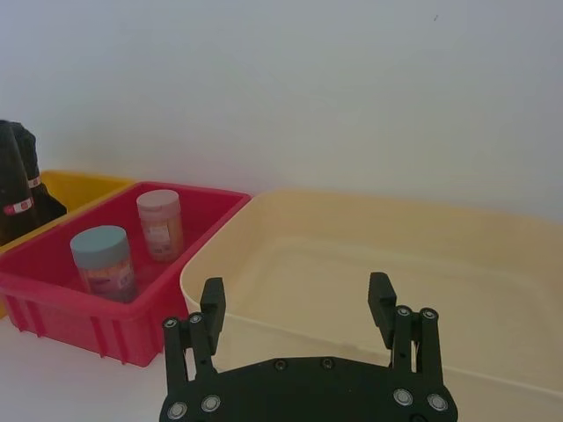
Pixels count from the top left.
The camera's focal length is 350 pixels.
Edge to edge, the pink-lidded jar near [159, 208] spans 4 cm.
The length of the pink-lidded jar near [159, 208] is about 9 cm.
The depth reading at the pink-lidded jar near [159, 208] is 40 cm.
